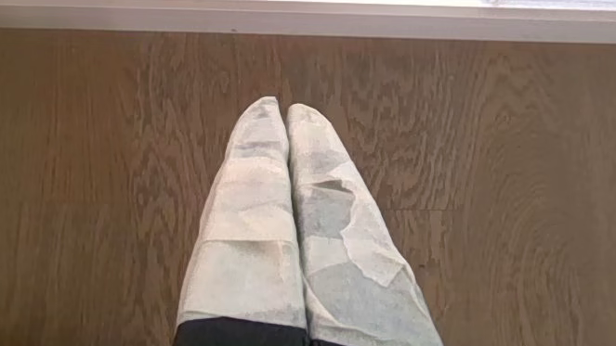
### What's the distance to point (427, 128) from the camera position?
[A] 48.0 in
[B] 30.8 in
[B]

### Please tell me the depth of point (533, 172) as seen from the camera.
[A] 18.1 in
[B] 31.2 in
[B]

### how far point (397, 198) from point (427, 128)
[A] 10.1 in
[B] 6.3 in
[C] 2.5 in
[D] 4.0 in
[D]

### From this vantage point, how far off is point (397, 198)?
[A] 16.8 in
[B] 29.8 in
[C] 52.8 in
[B]

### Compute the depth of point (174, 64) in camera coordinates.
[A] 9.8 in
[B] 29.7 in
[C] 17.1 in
[B]

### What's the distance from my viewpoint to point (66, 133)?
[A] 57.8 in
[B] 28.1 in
[B]

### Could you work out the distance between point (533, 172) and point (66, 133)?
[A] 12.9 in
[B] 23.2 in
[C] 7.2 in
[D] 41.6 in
[B]

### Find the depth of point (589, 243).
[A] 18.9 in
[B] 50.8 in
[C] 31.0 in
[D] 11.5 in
[C]

